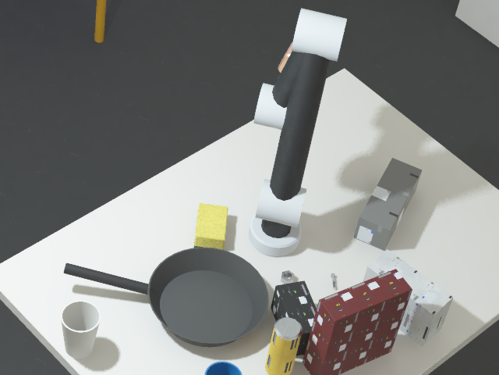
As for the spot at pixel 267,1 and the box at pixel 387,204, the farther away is the spot at pixel 267,1.
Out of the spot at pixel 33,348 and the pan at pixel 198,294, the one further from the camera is the spot at pixel 33,348.
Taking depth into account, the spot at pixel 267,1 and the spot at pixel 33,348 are 1.5 m apart.
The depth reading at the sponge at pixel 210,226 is 2.8 m.
